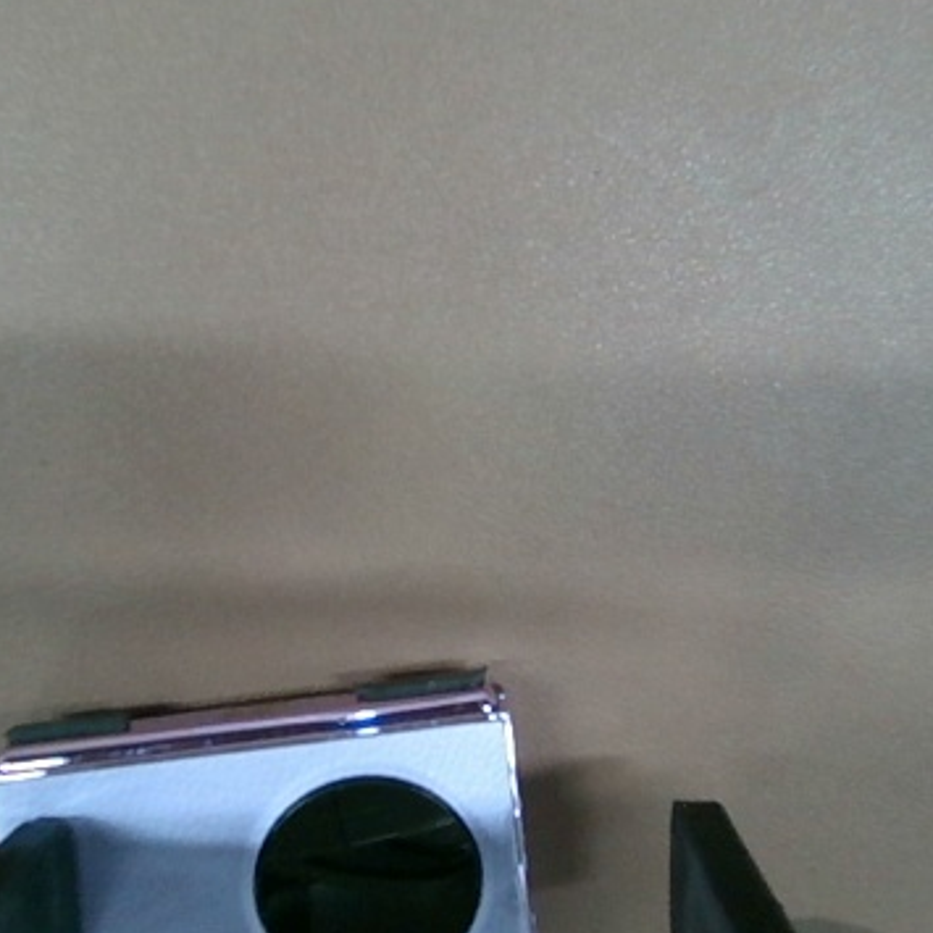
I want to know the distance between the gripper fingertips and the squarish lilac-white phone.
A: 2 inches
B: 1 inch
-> B
